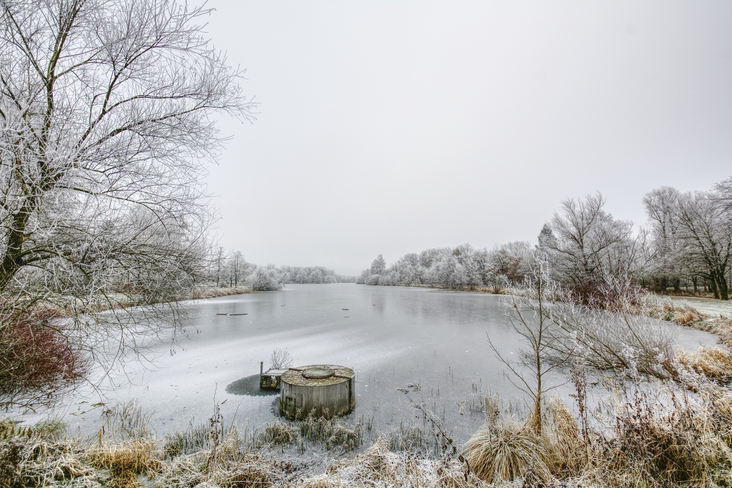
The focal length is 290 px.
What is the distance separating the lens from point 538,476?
10.1 feet

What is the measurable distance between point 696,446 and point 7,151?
729cm

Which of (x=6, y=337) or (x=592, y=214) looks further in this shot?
(x=592, y=214)

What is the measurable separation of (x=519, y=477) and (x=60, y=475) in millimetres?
4820

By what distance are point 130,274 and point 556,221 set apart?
2785cm

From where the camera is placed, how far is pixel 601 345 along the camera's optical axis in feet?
24.4

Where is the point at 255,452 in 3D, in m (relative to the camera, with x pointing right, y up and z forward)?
(-1.55, -2.94, 4.05)

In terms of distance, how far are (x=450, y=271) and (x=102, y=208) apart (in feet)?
178

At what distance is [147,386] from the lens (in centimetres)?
707

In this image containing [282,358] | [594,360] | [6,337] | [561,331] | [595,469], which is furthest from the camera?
[561,331]

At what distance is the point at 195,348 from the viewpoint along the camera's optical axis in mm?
10914

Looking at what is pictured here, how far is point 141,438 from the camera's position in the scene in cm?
410

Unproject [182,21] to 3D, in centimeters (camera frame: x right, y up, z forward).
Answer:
(-239, 289, 374)

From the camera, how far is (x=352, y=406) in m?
5.84

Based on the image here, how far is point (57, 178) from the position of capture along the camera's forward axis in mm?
3344

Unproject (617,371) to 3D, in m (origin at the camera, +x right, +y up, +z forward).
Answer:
(5.71, -2.90, 6.54)

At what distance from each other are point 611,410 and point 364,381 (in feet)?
16.7

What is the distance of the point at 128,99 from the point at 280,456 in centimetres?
553

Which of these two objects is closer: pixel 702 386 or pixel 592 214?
pixel 702 386

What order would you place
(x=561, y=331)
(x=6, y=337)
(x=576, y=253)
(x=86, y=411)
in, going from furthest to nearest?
1. (x=576, y=253)
2. (x=561, y=331)
3. (x=86, y=411)
4. (x=6, y=337)

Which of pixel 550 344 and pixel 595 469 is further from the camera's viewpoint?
pixel 550 344

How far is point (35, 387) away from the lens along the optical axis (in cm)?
511

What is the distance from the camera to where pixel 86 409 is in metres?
5.71
